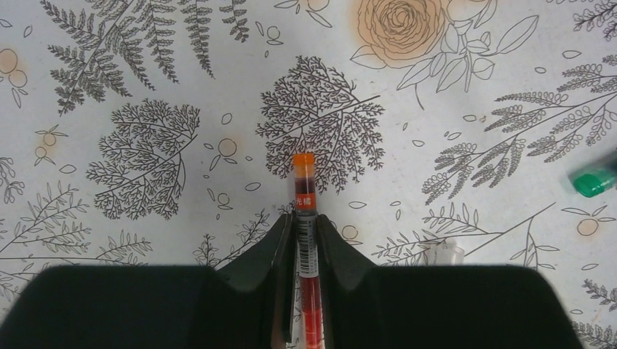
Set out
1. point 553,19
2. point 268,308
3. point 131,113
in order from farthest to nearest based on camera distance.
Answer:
1. point 131,113
2. point 553,19
3. point 268,308

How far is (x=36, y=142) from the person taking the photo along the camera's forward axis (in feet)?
0.532

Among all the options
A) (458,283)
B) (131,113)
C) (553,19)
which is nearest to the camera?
(458,283)

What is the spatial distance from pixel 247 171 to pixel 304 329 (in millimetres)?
84

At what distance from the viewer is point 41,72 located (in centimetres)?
15.6

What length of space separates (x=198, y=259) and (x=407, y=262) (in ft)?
0.347

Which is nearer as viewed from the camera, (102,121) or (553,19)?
(553,19)

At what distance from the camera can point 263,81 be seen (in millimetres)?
146

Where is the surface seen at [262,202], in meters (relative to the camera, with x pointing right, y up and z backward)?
(-0.023, -0.012, -0.154)

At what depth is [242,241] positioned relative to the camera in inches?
6.24

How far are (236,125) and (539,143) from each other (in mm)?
139

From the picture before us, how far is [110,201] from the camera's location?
163 millimetres

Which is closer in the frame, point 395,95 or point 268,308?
point 268,308

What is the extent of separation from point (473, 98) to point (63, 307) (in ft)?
0.500

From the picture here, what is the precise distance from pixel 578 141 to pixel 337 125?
10.6 cm

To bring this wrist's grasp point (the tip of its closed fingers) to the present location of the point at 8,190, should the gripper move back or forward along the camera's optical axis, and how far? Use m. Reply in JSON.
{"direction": "forward", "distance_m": 0.019}

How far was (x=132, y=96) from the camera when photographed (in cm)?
15.4

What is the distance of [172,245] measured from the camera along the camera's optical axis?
0.534 ft

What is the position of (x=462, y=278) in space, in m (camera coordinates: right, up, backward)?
(0.016, -0.011, -0.033)

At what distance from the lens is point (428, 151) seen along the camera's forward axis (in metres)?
0.143

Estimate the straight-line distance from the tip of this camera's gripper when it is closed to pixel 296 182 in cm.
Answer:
1.8

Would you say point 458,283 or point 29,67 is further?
point 29,67

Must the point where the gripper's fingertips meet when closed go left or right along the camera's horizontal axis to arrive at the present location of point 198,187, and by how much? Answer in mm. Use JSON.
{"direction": "left", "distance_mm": 53}

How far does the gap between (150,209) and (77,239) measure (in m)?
0.047

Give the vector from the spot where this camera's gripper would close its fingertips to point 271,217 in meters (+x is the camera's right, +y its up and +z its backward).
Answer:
(-0.017, -0.001, -0.006)

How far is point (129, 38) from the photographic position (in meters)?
0.150

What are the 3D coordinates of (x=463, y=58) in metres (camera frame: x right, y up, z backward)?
(0.067, 0.052, -0.136)
